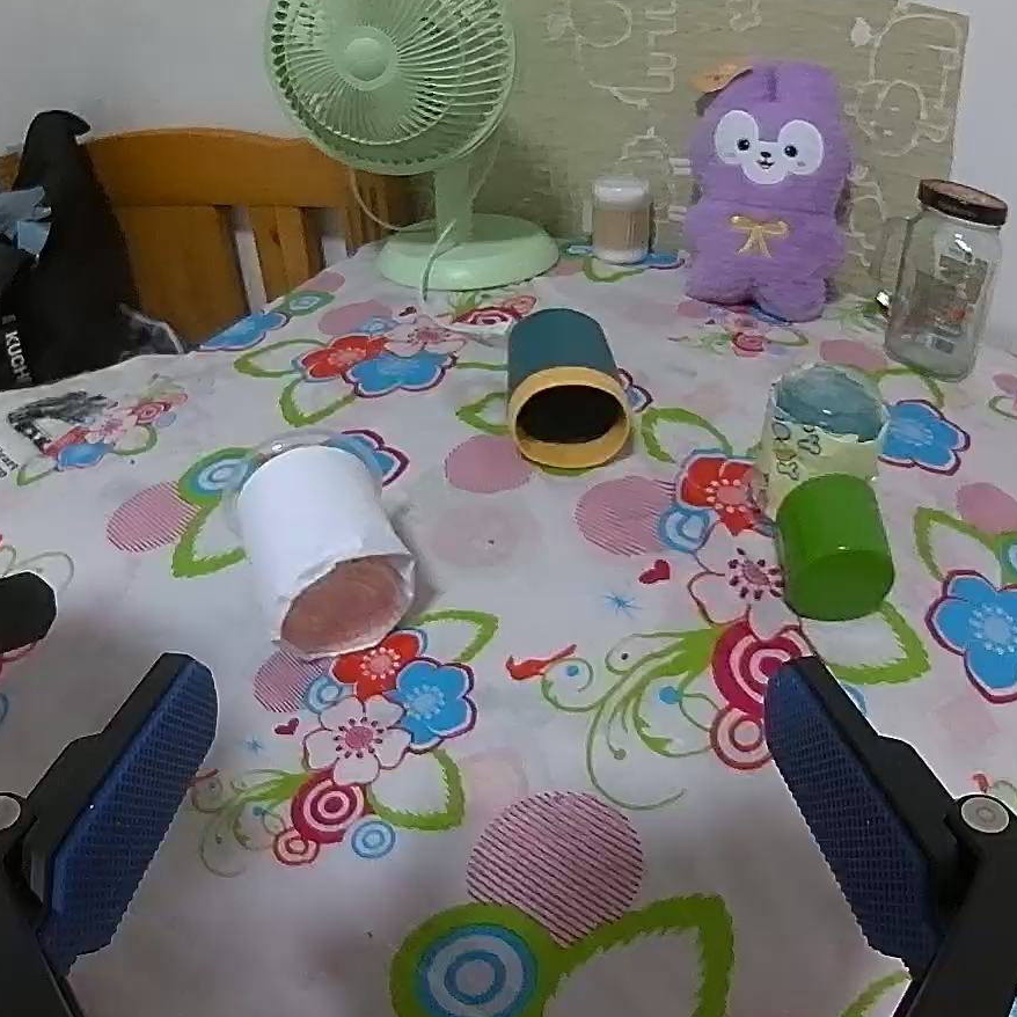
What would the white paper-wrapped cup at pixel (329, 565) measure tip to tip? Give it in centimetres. ~9 cm
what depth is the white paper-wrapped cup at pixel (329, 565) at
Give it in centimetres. ~26 cm
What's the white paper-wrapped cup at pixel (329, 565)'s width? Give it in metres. ~0.06 m
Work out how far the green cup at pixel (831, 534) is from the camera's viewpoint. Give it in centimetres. ~28 cm
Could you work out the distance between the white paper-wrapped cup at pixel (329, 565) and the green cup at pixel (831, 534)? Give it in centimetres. ~21 cm
